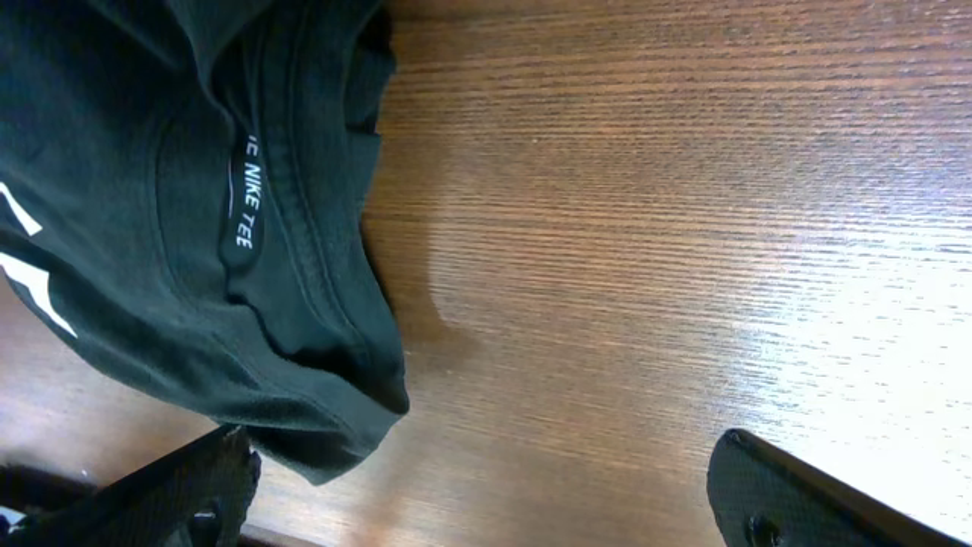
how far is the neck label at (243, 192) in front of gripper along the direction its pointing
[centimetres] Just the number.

7.6

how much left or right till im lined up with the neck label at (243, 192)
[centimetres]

left 7.4

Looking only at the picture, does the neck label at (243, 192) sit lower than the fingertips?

no

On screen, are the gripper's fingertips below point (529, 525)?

no

